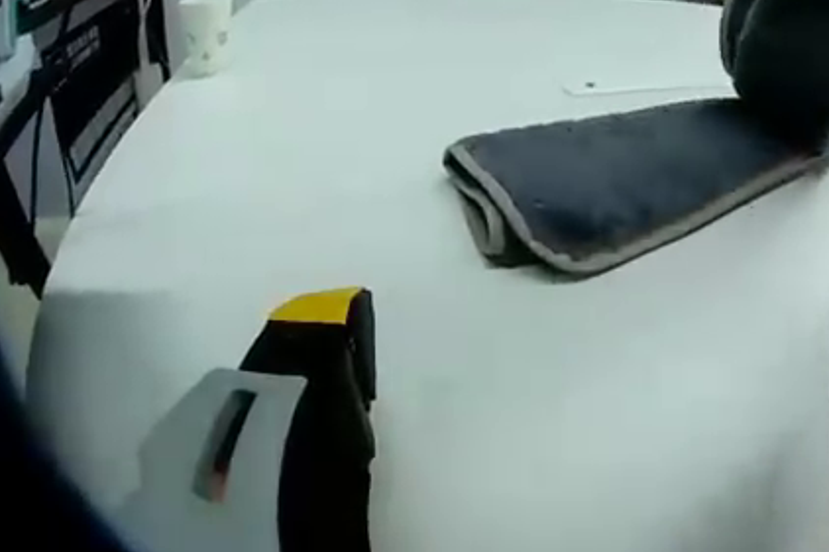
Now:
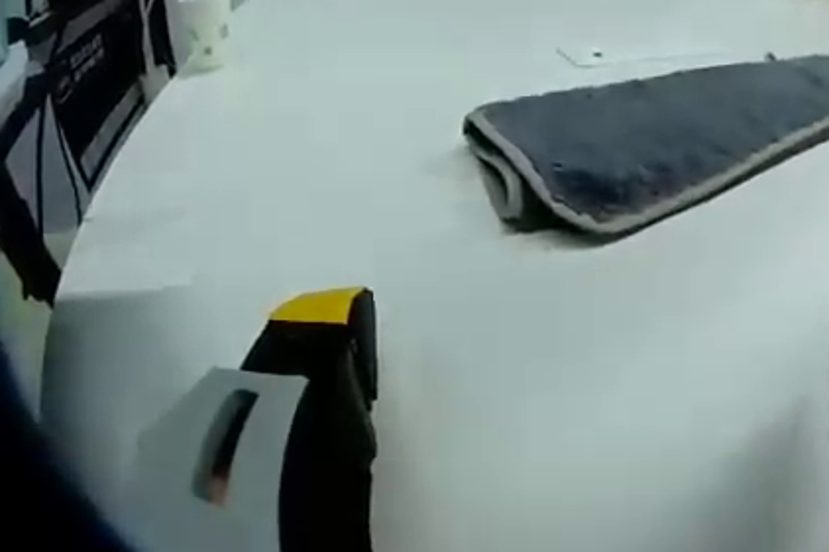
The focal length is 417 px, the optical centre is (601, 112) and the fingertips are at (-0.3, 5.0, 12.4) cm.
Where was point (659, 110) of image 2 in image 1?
[639, 147]
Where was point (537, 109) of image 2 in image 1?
[517, 142]
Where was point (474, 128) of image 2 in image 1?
[455, 161]
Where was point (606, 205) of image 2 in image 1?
[583, 244]
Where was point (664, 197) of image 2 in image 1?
[641, 235]
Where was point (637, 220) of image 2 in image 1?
[613, 259]
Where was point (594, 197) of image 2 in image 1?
[571, 236]
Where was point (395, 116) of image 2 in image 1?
[383, 139]
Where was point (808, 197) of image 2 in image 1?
[787, 233]
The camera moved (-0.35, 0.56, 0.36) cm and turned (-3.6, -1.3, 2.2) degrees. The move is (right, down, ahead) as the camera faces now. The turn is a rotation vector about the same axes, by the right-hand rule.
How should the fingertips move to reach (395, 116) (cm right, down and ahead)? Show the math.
Same point in image 1: (383, 139)
Lens distortion: too large to triangulate
Depth by eye ≈ 27.4 cm
Right of the camera ≈ -14.8 cm
Down from the camera ≈ 0.3 cm
Offset = (right, down, depth) − fingertips = (-14.8, 0.3, 27.4) − (-0.3, 5.0, 12.4) = (-14.5, -4.7, 15.0) cm
Between the fingers? no
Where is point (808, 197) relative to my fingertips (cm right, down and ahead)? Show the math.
Same point in image 1: (787, 233)
Lens distortion: too large to triangulate
Depth by eye ≈ 24.5 cm
Right of the camera ≈ 13.6 cm
Down from the camera ≈ 5.6 cm
Offset = (right, down, depth) − fingertips = (13.6, 5.6, 24.5) − (-0.3, 5.0, 12.4) = (13.9, 0.6, 12.1) cm
Between the fingers? no
